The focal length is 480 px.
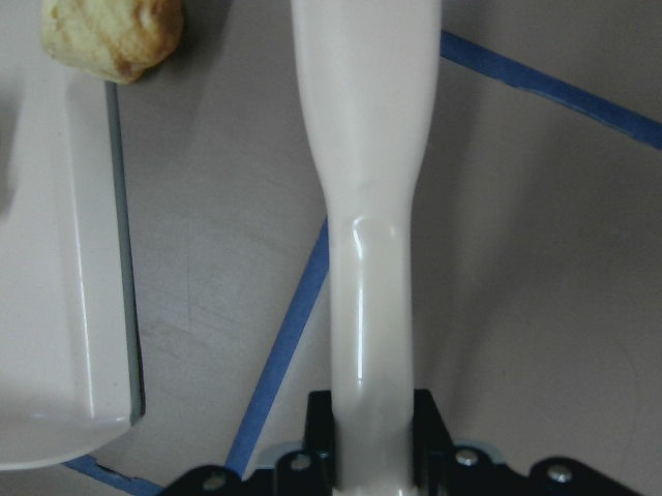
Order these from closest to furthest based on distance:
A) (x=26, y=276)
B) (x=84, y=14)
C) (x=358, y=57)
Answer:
(x=358, y=57) < (x=84, y=14) < (x=26, y=276)

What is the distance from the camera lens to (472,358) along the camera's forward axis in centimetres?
21.2

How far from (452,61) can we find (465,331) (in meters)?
0.116

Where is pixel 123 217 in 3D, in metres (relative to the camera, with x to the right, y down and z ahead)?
(-0.096, -0.014, 0.219)

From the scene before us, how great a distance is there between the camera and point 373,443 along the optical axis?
5.15 inches

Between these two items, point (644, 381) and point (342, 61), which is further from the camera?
point (644, 381)

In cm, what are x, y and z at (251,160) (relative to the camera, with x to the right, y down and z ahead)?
(-3.6, -3.9, 21.2)

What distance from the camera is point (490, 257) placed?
0.682 ft

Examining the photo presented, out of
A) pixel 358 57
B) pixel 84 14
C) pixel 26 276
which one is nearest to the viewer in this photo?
pixel 358 57

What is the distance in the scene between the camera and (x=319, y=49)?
0.424ft

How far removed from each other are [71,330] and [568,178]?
233mm

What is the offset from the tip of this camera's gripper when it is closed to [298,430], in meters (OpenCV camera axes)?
(-0.028, 0.027, 0.062)

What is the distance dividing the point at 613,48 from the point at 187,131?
0.606 ft

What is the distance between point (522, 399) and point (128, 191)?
0.654 ft

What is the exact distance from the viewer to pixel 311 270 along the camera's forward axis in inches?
8.46

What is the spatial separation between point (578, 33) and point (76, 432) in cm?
28.7

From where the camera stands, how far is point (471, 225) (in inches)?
8.14

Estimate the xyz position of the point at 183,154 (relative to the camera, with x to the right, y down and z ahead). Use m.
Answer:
(-0.067, -0.042, 0.214)

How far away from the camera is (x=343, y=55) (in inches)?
5.04

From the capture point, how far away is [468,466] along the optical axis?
110 mm

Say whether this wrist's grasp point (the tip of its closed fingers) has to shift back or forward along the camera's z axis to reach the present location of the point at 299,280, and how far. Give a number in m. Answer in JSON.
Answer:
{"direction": "forward", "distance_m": 0.056}

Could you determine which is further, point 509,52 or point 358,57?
point 509,52

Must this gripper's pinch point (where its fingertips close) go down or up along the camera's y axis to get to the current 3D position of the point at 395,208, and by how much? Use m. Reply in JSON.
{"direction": "up", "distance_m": 0.069}

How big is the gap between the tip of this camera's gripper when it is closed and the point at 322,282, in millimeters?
71

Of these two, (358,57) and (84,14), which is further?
(84,14)

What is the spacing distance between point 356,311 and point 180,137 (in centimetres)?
12.9

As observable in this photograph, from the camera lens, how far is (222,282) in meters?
0.219
